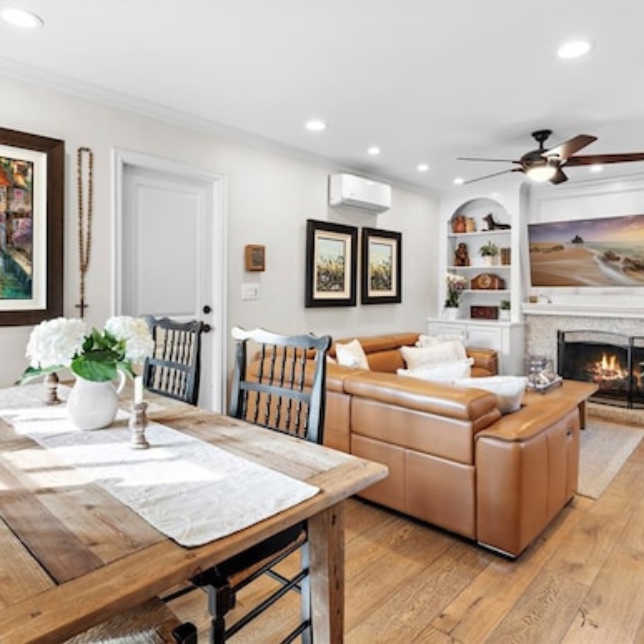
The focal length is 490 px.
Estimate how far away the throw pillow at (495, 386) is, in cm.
263.5
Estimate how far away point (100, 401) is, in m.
1.67
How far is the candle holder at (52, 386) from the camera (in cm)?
207.8
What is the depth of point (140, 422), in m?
1.52
